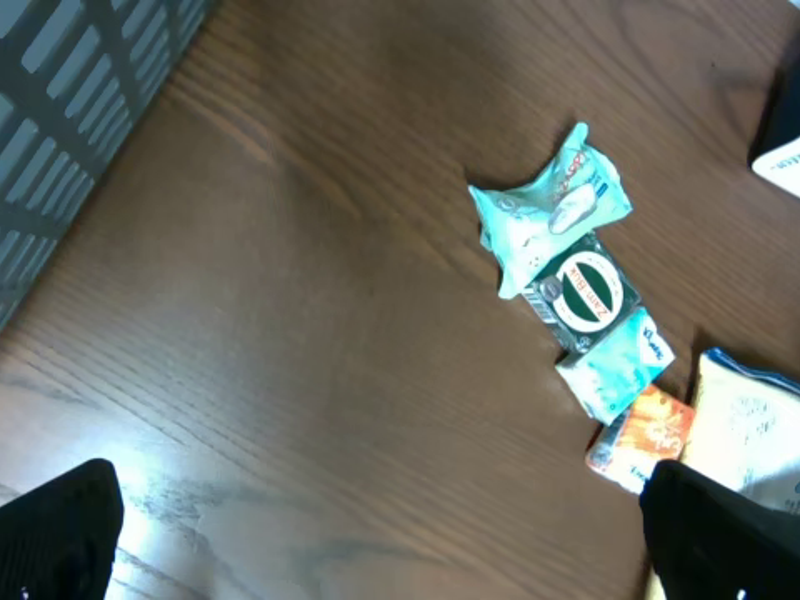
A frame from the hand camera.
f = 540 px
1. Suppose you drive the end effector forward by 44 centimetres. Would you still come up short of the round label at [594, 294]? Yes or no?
no
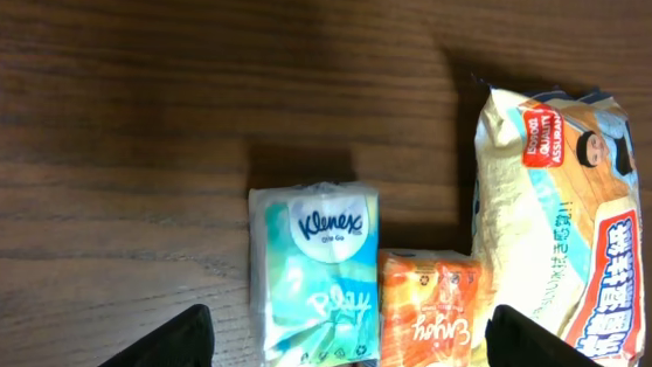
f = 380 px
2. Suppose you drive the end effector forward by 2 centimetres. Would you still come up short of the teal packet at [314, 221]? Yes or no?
yes
